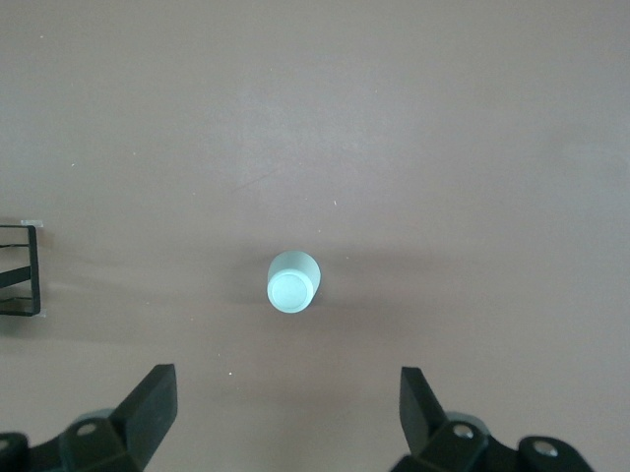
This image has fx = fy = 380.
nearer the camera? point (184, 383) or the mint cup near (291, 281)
the mint cup near (291, 281)

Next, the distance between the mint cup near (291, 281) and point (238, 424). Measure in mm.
278 mm

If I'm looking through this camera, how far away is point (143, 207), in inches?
21.1 in

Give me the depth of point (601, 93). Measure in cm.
51.5 cm

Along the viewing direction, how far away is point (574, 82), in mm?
513 mm

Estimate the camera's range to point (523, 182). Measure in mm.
531 mm

